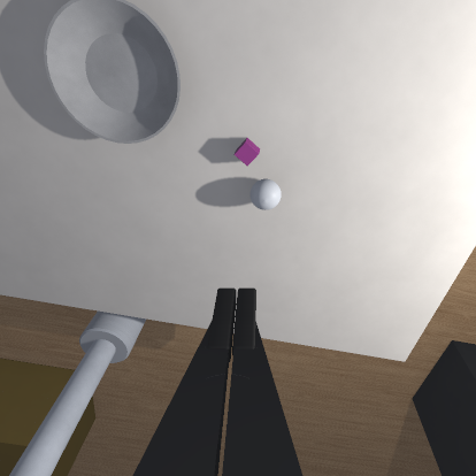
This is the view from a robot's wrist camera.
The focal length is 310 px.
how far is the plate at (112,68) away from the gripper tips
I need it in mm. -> Approx. 328 millimeters
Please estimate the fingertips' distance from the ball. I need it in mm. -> Approx. 239 millimeters
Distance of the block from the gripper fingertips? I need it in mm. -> Approx. 251 millimeters
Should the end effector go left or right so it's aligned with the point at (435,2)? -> Right
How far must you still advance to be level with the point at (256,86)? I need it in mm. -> Approx. 271 millimeters
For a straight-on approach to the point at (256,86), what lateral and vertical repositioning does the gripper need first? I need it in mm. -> Right: 7 millimeters and up: 69 millimeters
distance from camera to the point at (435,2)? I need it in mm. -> Approx. 310 millimeters
